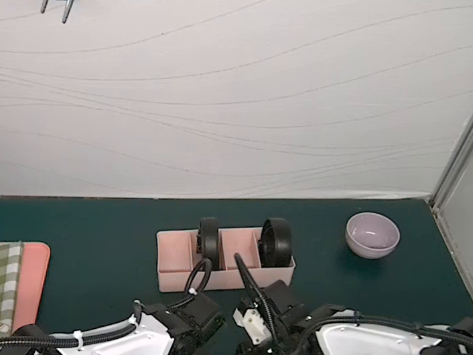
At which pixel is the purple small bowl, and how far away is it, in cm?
(368, 235), 113.8 cm
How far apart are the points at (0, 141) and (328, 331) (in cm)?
85.0
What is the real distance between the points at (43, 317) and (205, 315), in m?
0.443
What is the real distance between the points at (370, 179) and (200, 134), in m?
0.452
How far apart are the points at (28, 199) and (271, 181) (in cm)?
61.5
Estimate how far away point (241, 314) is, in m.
0.898
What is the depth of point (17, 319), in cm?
101.8
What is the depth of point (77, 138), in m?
1.120
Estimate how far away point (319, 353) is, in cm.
68.9
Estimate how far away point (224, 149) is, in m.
1.165
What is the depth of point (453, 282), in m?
1.099
